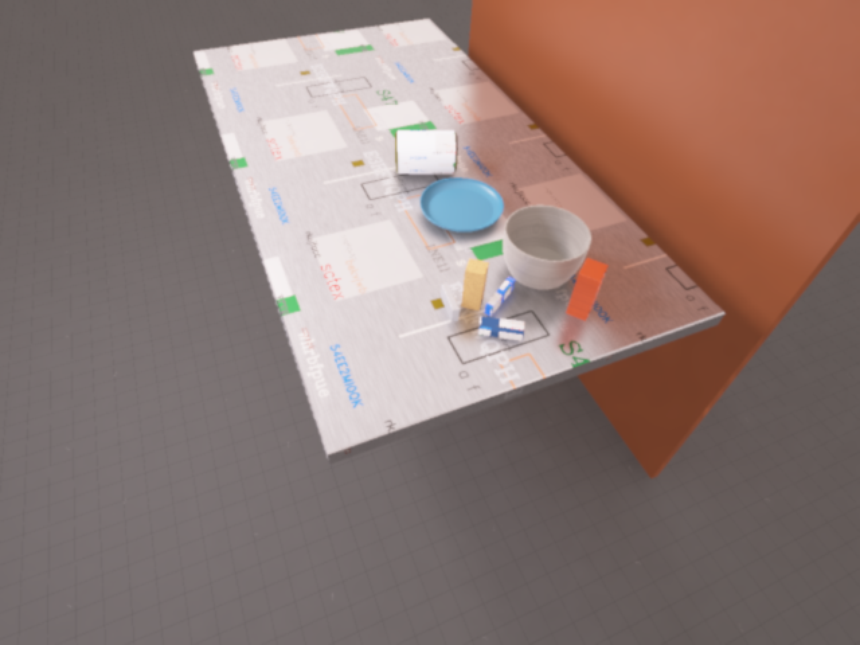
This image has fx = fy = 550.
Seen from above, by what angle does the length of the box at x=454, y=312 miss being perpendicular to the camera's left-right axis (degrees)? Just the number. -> 19
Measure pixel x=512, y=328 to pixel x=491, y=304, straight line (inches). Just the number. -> 2
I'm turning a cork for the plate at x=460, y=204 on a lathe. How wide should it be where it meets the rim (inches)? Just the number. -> 6
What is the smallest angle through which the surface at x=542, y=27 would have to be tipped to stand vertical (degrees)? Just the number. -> 0
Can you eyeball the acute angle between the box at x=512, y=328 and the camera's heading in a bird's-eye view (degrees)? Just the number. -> 84
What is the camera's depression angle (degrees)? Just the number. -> 50
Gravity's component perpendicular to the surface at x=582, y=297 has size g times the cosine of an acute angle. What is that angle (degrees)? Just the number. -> 90
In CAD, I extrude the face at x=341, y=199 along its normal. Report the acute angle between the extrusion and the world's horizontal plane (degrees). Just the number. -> 90
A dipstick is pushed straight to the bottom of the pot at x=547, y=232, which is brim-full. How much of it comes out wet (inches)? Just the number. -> 3
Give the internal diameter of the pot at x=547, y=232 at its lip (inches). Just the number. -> 5
